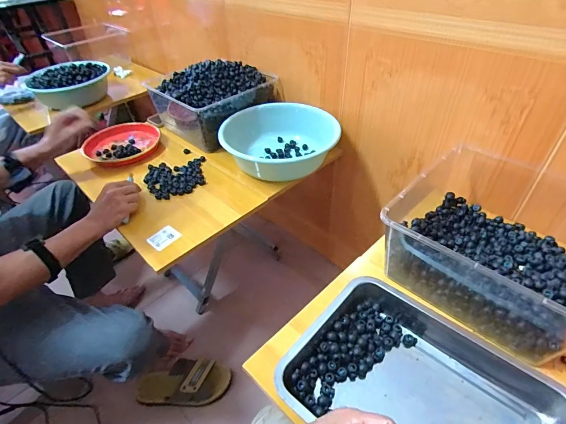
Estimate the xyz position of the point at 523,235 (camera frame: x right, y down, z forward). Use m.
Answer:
(0.438, 0.043, 0.634)

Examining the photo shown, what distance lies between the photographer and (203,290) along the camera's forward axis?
3.578 ft

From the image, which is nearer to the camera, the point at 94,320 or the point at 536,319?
the point at 536,319

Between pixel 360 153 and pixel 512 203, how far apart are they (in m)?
0.365

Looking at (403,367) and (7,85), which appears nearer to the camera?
(403,367)

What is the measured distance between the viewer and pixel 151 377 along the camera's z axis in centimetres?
92.3

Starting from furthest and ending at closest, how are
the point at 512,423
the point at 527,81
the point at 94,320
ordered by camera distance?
1. the point at 94,320
2. the point at 527,81
3. the point at 512,423

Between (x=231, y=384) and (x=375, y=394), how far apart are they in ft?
1.929

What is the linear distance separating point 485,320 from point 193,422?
809mm

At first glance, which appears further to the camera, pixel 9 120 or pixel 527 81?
pixel 9 120

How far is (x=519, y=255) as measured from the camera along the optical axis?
60.7cm

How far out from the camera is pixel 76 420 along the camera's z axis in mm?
894

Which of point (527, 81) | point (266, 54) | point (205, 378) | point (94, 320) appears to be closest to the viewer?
point (527, 81)

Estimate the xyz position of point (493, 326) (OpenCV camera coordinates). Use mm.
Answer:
(307, 167, 505)

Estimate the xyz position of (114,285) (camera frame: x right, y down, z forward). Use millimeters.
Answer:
(-599, 259, 1159)

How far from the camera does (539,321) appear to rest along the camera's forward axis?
1.571 ft

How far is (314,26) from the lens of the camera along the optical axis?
826mm

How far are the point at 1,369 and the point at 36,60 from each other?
2.037 metres

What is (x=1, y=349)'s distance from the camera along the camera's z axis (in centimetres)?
71.2

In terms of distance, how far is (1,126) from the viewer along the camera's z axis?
1317 mm

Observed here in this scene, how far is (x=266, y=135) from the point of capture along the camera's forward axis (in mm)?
957

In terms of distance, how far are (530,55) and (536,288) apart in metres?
0.378

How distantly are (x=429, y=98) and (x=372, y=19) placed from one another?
20.7 centimetres
